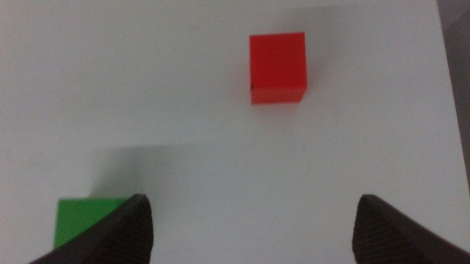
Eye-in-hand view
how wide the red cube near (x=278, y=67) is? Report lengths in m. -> 0.049 meters
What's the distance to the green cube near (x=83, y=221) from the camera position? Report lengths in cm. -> 27.0 centimeters
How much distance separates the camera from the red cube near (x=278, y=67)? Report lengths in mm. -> 289 millimeters
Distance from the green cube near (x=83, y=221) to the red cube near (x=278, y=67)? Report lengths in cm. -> 20.7 centimeters
